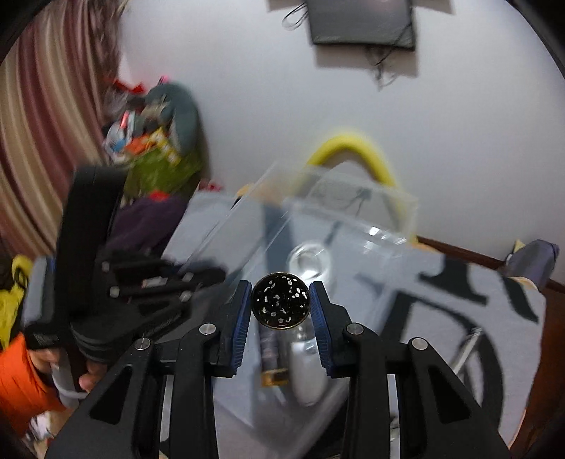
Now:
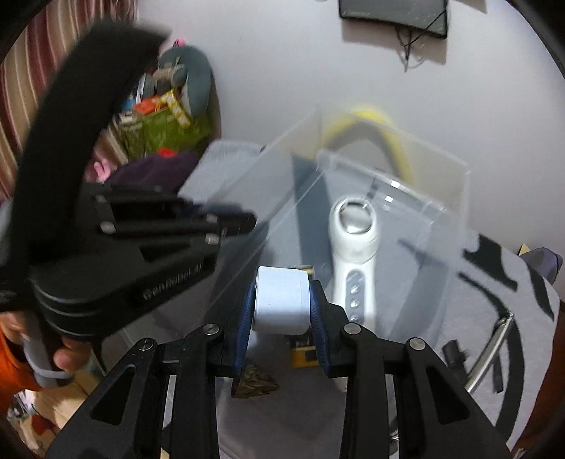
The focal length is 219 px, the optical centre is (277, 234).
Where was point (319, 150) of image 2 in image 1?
[285, 198]
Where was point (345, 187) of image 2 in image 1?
[309, 229]
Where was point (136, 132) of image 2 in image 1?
[129, 172]
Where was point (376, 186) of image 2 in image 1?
[339, 225]
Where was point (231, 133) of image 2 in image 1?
[218, 169]
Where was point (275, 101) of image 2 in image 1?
[259, 134]
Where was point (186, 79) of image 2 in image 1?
[173, 116]
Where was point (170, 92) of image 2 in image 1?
[159, 130]
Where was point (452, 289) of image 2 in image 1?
[409, 314]
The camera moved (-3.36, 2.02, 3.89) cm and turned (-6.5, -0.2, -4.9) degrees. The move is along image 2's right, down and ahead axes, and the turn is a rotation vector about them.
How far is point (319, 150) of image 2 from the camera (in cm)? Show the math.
Match in image 1: (285, 198)
Lens distortion: too large to triangulate
Depth by eye ≈ 23.0 cm
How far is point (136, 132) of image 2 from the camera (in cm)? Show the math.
Match in image 1: (129, 172)
Lens distortion: too large to triangulate
Depth by eye ≈ 98.6 cm
